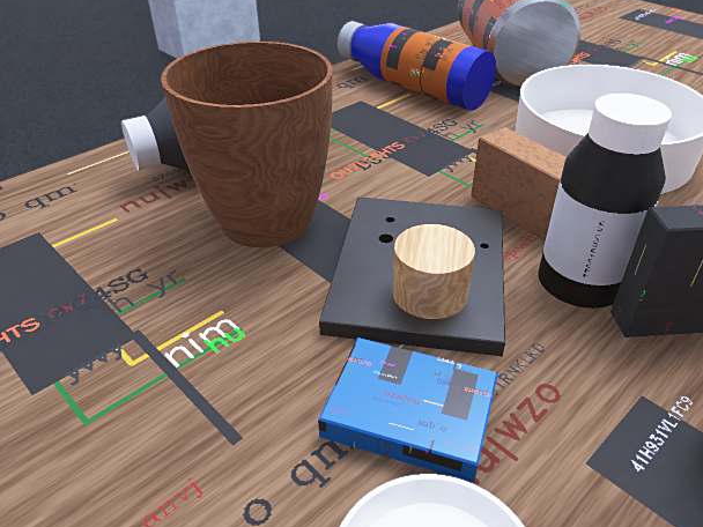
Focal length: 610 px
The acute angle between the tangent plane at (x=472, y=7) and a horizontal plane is 74 degrees.
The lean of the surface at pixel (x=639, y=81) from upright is 1 degree.
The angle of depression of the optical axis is 39 degrees.
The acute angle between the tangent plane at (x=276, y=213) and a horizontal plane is 77 degrees.
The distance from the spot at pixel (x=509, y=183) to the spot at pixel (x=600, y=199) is 0.09 m.
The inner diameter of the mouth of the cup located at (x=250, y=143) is 0.08 m.
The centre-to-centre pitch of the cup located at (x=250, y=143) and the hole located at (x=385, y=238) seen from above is 0.07 m.
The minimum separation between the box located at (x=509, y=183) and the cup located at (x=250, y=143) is 0.09 m.
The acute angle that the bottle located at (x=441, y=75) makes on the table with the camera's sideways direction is 43 degrees.
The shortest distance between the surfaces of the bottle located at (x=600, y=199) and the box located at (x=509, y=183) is 0.01 m.
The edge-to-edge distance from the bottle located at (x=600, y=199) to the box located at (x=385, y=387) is 0.07 m.
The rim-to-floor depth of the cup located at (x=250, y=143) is 0.08 m.
